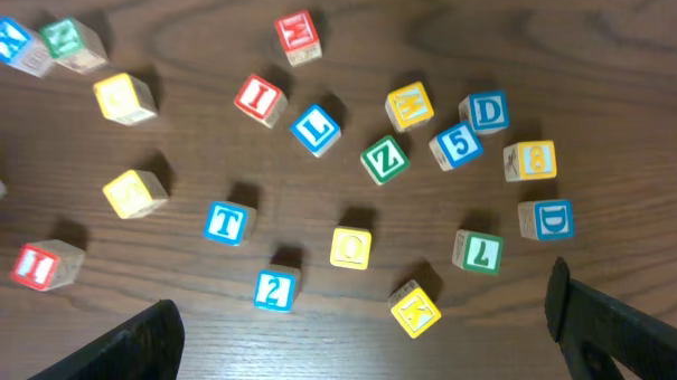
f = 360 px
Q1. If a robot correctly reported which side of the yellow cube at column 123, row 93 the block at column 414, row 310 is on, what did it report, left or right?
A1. right

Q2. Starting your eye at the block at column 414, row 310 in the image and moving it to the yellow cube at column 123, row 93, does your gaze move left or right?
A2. left

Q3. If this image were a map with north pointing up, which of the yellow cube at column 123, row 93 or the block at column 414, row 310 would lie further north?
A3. the yellow cube

